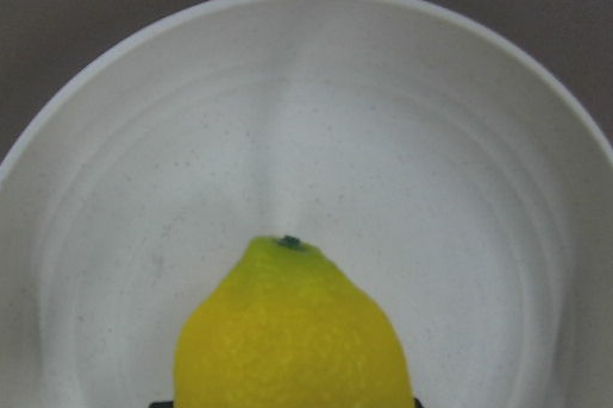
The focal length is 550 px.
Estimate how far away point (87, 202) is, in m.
0.162
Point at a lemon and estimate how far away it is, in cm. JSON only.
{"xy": [293, 401], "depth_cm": 12.4}
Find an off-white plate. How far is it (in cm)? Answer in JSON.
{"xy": [360, 121], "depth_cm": 16.9}
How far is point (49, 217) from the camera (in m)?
0.157
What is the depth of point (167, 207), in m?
0.168
